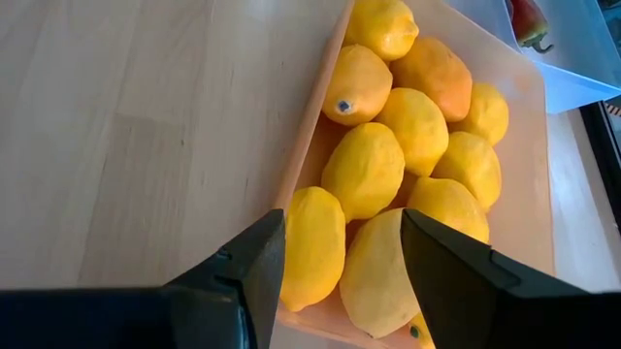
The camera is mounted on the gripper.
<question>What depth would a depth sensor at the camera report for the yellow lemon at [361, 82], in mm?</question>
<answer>209</answer>
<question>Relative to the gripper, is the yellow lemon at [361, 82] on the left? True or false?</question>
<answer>False</answer>
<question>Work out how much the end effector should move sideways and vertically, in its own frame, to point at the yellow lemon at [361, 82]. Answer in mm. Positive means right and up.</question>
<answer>(23, 39)</answer>
